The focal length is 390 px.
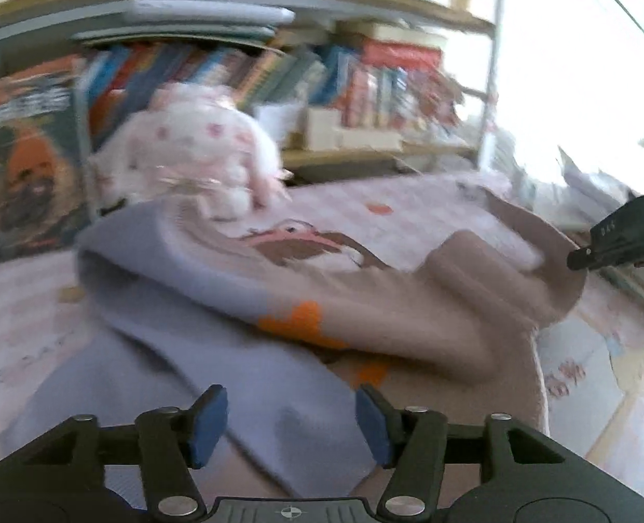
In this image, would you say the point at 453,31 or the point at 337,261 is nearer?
the point at 337,261

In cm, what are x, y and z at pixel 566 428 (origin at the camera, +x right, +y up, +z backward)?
(19.5, -12.4, -23.9)

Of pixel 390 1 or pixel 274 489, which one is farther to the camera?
pixel 390 1

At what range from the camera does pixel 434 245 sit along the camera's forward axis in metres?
0.467

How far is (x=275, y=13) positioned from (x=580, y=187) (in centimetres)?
47.6

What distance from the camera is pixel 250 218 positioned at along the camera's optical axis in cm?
48.7

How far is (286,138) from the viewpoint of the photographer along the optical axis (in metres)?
0.617

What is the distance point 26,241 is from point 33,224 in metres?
0.025

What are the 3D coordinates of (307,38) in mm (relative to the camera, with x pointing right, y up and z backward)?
(-19, 409, -624)

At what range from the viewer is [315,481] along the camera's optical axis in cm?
18.3

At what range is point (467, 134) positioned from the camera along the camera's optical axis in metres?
0.781

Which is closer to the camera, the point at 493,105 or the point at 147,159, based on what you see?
the point at 147,159

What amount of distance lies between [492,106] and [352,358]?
68.4cm

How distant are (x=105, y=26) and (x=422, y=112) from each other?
1.881 feet

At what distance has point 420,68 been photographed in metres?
0.695

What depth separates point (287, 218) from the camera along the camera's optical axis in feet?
1.623

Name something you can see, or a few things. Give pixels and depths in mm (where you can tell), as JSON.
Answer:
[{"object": "sweater", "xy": [199, 356]}, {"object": "bookshelf", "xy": [292, 76], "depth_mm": 592}, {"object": "pink-and-white plush toy", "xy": [199, 159], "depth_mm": 428}]

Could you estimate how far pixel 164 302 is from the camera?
0.274m
